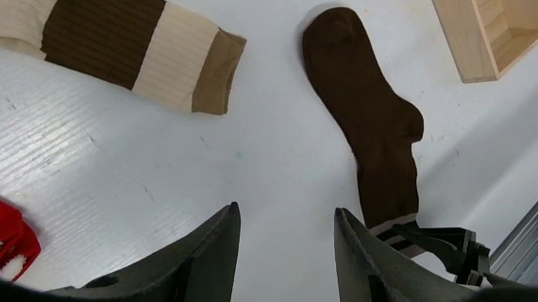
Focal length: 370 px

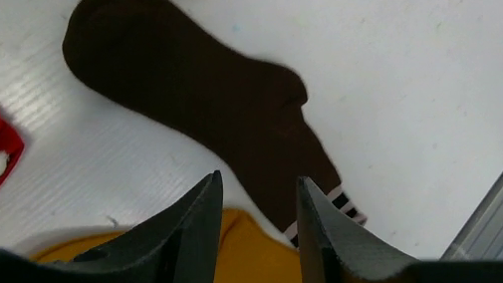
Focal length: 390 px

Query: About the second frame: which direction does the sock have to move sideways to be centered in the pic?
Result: Right.
